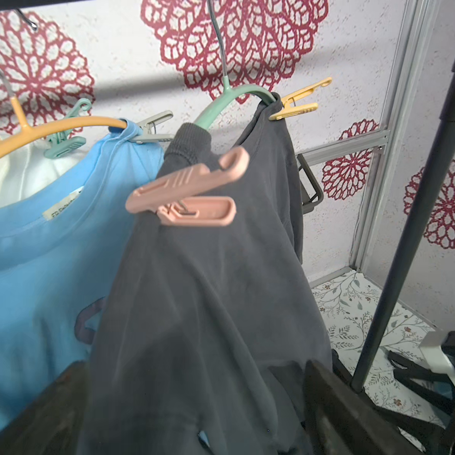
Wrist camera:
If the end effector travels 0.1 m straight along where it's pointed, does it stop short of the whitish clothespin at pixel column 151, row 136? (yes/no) yes
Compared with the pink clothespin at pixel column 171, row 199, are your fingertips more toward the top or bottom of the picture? bottom
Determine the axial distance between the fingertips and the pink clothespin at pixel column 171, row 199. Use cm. 5 cm
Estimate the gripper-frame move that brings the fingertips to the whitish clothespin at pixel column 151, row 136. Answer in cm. left: 6 cm, then up: 4 cm, then forward: 23 cm
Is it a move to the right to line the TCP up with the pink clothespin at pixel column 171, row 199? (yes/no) no
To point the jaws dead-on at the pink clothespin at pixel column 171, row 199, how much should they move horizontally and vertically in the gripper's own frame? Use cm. left: 1 cm, then up: 5 cm
